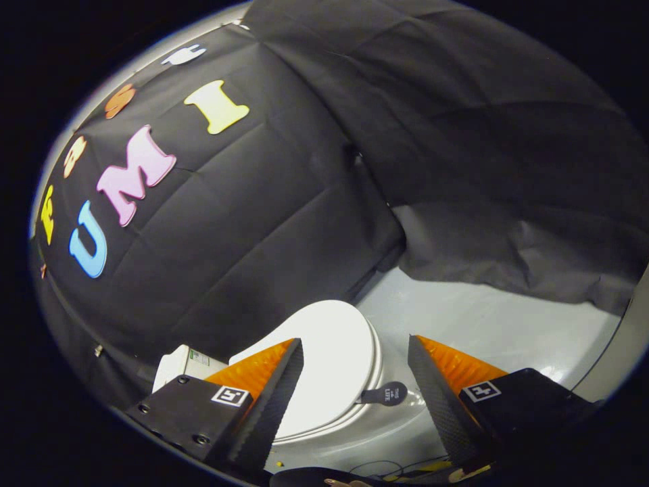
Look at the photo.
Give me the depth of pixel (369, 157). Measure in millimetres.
717
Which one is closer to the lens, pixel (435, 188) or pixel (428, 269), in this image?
pixel (435, 188)
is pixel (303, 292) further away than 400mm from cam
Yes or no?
yes
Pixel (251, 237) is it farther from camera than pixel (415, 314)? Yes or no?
yes
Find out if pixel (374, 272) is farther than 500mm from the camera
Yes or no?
yes
